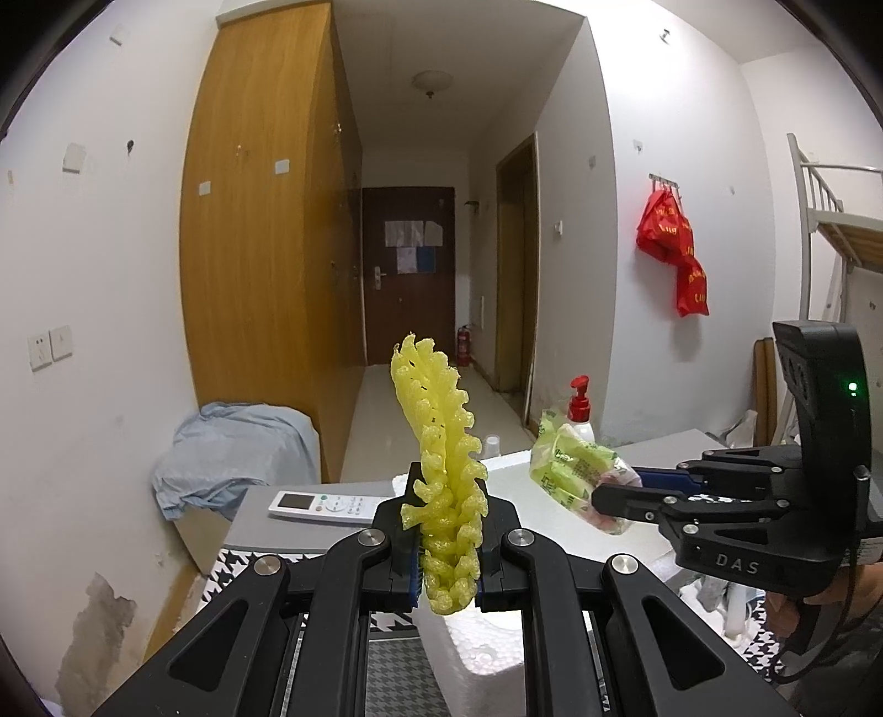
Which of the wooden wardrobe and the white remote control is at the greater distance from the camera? the wooden wardrobe
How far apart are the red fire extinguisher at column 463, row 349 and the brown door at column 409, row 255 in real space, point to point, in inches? 48.5 inches
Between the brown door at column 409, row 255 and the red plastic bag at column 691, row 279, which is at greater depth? the brown door
